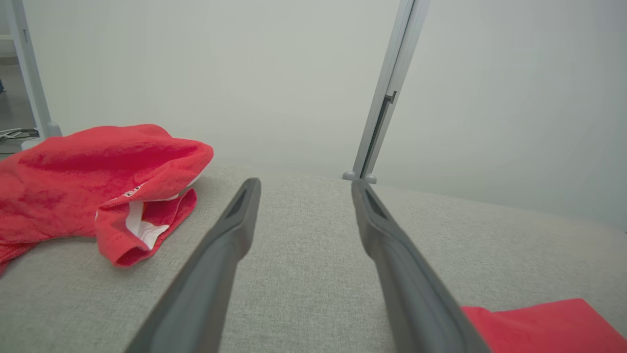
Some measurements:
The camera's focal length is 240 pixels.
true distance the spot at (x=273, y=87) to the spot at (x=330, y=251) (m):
0.527
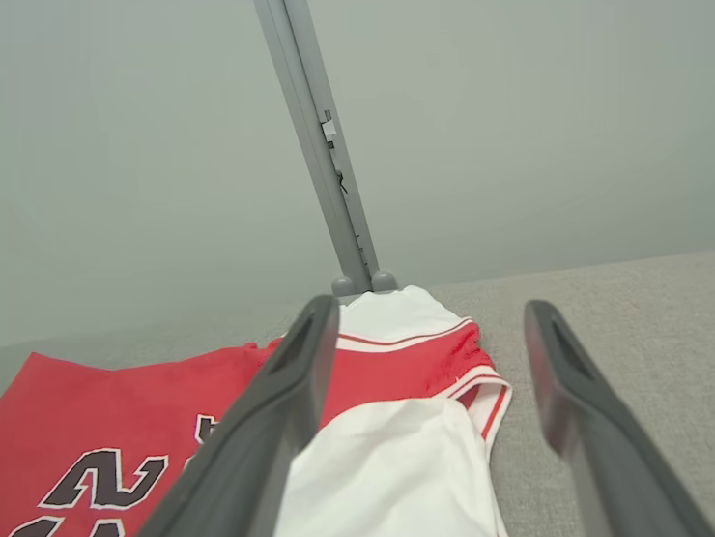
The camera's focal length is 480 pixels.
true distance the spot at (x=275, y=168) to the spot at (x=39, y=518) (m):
0.545
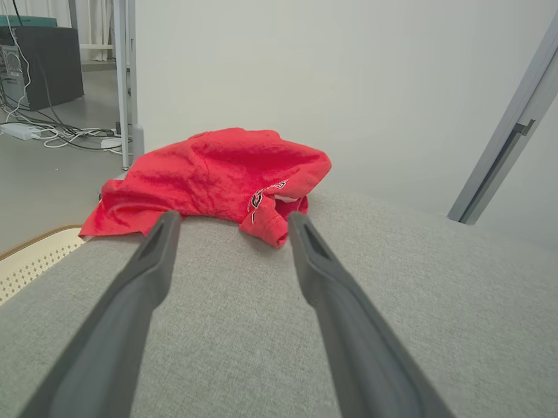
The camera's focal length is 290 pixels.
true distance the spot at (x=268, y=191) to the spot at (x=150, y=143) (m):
0.868
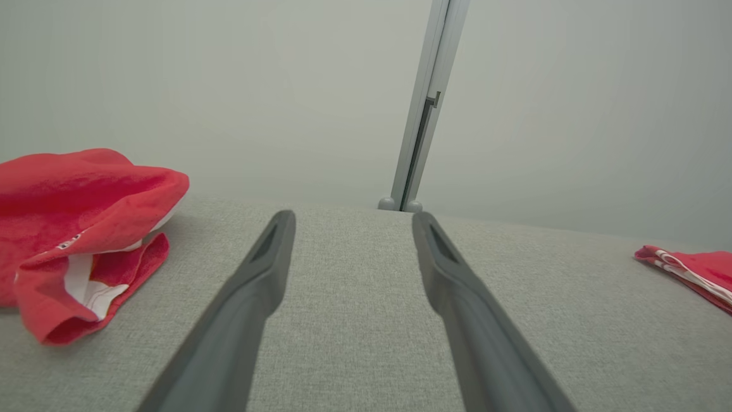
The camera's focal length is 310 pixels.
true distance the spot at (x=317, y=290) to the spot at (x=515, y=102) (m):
0.624
